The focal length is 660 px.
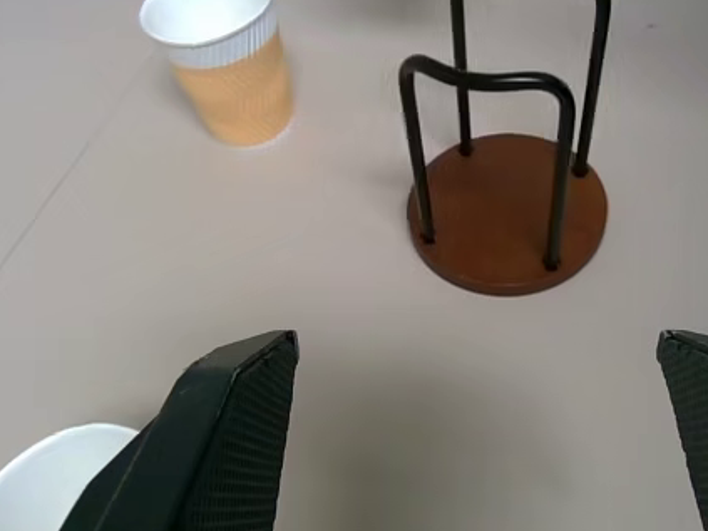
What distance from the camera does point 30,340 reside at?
34.7 centimetres

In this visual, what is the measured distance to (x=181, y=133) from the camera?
0.42m

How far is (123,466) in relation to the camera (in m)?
0.07

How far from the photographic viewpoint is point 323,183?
37.3 cm

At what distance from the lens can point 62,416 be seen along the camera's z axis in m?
0.32

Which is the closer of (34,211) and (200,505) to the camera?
(200,505)

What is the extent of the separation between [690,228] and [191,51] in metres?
0.27

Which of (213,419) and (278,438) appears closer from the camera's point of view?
(213,419)

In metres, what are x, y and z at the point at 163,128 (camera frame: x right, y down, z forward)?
(-0.117, -0.085, 0.424)

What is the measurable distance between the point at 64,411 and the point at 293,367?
256mm

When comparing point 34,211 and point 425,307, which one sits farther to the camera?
point 34,211

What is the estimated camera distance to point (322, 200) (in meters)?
0.37

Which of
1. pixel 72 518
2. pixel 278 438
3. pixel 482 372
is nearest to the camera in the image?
pixel 72 518

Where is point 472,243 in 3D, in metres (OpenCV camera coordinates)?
(0.058, -0.010, 0.320)

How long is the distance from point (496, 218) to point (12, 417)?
0.25m

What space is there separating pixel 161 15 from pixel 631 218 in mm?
273

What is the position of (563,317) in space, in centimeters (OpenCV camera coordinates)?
(9.6, 2.4, 29.6)

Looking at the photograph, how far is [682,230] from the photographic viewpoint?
312mm

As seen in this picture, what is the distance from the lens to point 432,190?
0.34m

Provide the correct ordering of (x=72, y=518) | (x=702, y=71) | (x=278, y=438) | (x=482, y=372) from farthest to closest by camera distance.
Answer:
(x=702, y=71), (x=482, y=372), (x=278, y=438), (x=72, y=518)

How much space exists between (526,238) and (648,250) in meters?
0.06

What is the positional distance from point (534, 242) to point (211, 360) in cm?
25.3

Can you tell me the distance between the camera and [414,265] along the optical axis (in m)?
0.33
